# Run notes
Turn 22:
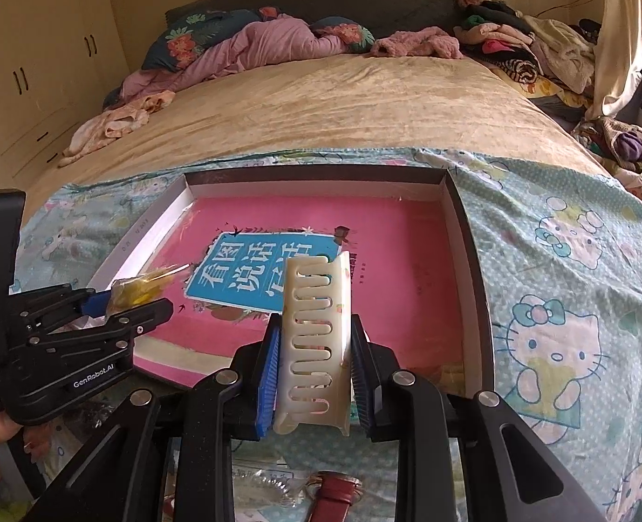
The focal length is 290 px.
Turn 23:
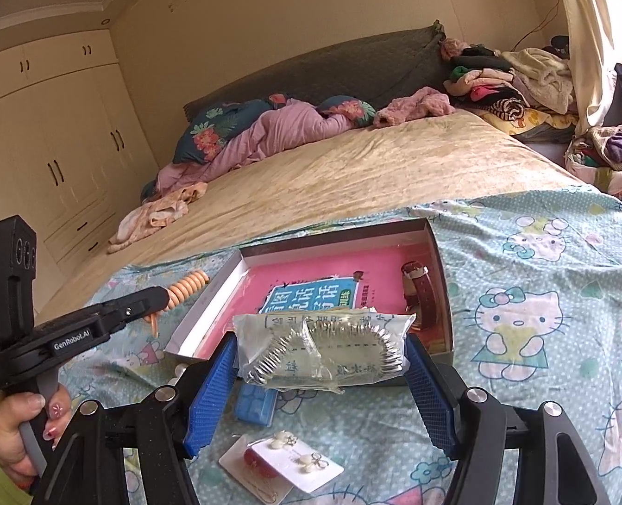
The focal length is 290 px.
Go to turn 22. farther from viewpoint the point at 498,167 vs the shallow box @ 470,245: The point at 498,167.
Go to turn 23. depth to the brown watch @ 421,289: 21.3 centimetres.
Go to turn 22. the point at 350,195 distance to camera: 28.7 centimetres.
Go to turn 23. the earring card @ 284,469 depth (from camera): 15.7 centimetres.
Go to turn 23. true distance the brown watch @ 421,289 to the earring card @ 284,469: 17.3 centimetres.
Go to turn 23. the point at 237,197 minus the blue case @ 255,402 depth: 72.9 centimetres.
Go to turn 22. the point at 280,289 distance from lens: 21.5 centimetres.
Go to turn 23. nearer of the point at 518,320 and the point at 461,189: The point at 518,320.
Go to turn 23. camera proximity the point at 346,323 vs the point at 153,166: The point at 346,323.
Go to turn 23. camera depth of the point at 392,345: 9.6 centimetres.
